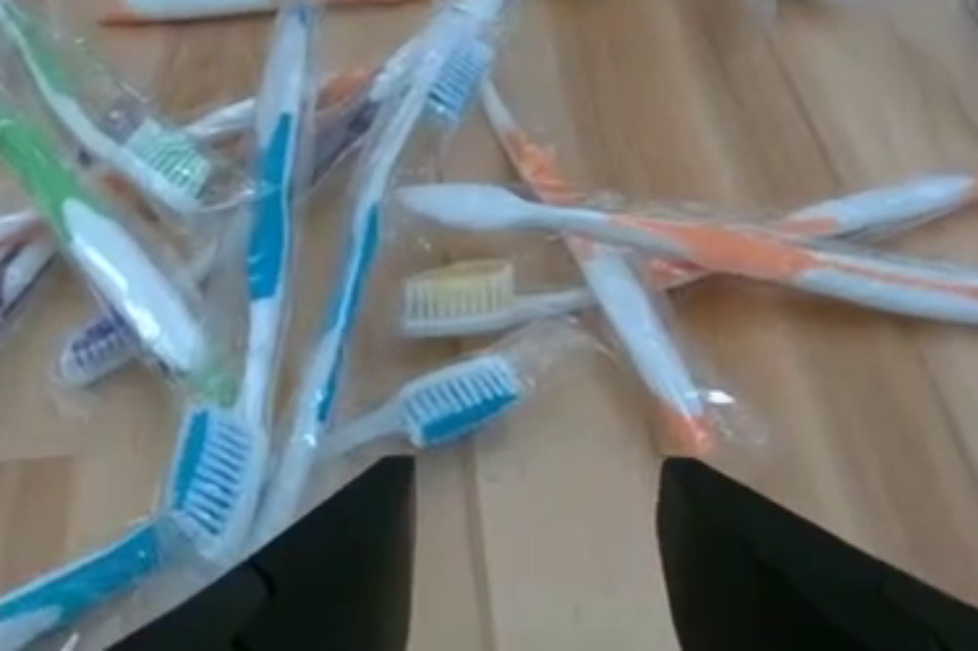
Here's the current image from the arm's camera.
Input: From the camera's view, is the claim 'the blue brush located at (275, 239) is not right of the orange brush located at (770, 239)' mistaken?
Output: No.
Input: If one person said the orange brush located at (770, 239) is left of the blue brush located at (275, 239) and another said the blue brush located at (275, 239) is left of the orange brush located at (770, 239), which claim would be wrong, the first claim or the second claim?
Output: The first claim.
